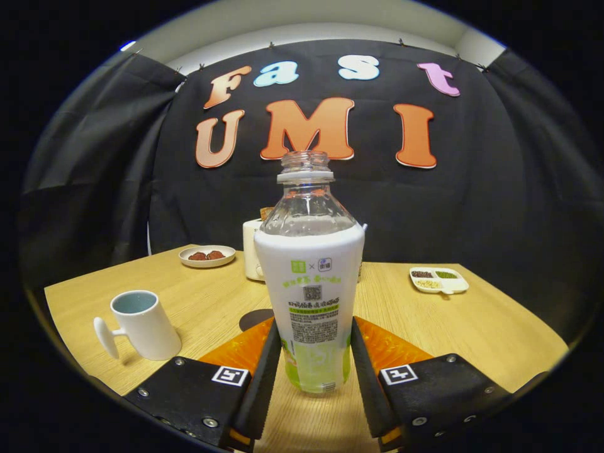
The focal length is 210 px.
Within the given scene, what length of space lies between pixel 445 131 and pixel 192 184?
3.624ft

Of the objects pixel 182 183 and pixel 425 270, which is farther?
pixel 182 183

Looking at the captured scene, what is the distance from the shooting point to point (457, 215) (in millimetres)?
569

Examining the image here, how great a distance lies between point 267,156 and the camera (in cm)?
72.8

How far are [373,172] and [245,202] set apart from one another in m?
0.490

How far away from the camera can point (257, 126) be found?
737mm

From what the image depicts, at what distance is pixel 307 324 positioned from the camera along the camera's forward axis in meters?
0.097

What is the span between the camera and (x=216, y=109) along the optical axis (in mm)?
815

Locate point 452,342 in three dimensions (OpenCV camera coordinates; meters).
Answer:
(0.225, 0.201, 0.201)

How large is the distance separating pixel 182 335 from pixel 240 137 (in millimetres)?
815

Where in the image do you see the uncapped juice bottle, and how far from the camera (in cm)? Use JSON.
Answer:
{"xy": [311, 295], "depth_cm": 9.2}

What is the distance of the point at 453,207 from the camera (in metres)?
0.570

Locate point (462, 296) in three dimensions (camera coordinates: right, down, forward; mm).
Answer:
(352, 176, 329)

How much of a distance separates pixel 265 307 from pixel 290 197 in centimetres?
32.3

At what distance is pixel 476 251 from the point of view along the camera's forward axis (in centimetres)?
55.6

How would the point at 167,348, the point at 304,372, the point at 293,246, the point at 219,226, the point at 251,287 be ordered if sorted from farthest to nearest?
the point at 219,226 > the point at 251,287 > the point at 167,348 > the point at 304,372 > the point at 293,246

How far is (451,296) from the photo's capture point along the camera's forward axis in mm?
341

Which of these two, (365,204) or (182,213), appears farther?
(182,213)

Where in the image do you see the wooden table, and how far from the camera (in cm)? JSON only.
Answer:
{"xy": [475, 326], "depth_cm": 21.9}
